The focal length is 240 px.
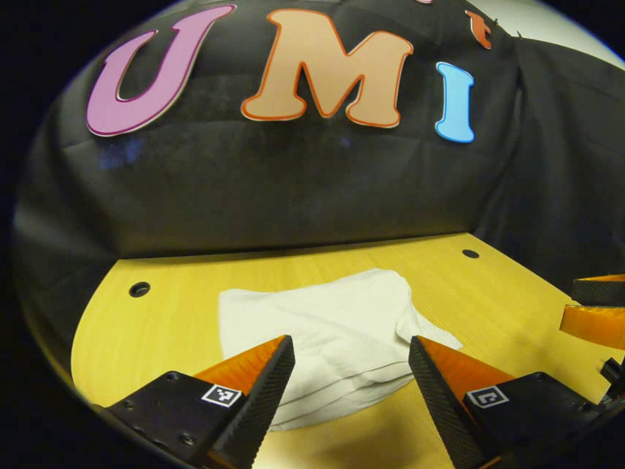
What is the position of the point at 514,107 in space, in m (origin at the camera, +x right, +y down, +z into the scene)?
(0.739, -0.587, 0.512)

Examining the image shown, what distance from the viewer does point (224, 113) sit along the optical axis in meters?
0.341

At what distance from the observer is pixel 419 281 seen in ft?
1.512

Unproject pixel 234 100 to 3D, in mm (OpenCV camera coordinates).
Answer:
(-150, -264, 333)

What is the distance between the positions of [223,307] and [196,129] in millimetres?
344

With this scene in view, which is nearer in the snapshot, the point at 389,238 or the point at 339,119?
the point at 339,119

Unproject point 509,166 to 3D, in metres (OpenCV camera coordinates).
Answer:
(0.737, -0.314, 0.624)

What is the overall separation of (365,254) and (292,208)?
22.5 cm

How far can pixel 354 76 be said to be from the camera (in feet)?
1.181

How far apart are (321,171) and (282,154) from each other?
0.291 feet

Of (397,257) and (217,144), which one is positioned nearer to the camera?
(217,144)

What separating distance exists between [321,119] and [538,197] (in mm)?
819

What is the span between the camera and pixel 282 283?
0.463m

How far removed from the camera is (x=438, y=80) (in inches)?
16.08

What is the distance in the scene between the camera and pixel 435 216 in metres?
0.592

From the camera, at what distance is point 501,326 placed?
308mm

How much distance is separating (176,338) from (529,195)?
1.131 metres

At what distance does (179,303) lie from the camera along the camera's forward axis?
0.386 m

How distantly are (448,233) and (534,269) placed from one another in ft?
1.410

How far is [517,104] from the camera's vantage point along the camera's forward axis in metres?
0.499

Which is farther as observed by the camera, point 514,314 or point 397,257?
point 397,257
